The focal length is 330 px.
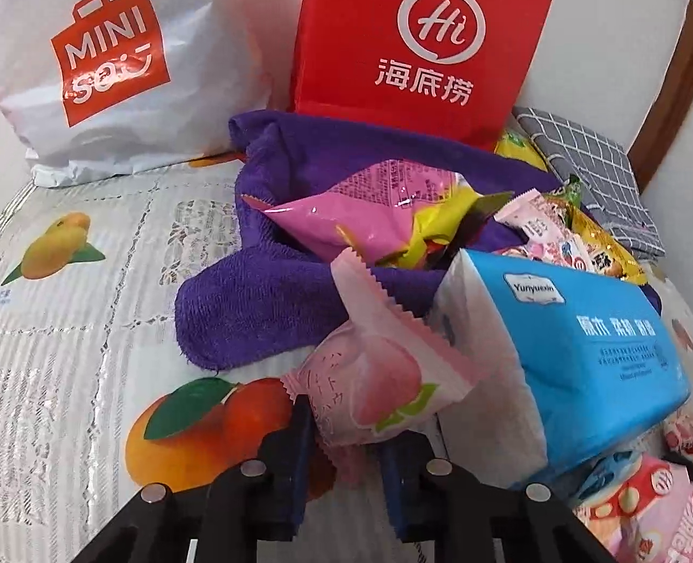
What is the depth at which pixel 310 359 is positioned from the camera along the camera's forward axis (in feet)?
0.39

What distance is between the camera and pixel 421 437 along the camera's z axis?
0.09 m

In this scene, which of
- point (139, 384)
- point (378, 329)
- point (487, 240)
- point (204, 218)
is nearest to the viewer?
point (378, 329)

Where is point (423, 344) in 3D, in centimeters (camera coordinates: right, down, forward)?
(2.0, 1.6, 8.3)

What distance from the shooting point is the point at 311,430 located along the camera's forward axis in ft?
0.32

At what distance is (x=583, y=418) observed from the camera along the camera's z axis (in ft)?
0.25

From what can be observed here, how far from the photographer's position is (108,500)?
0.08m

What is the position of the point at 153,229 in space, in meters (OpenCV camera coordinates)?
(-0.120, -0.036, 0.181)

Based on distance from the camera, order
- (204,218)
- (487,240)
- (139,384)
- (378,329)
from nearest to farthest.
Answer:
(378,329), (139,384), (204,218), (487,240)

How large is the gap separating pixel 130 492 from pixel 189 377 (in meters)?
0.05

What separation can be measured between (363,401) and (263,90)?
282 mm

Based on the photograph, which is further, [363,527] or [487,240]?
[487,240]

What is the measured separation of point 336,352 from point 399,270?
1.96 inches

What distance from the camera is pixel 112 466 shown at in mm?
86

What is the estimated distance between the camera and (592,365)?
91 millimetres

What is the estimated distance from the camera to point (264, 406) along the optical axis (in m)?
0.12

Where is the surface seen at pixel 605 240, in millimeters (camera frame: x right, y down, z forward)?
(216, -42, 212)

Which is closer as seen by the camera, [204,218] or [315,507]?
[315,507]

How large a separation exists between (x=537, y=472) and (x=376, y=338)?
2.50 inches

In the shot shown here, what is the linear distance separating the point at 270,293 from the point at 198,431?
6.0cm

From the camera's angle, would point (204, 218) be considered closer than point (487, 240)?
Yes

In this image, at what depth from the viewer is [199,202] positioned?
8.16 inches

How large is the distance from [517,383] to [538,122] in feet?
1.43
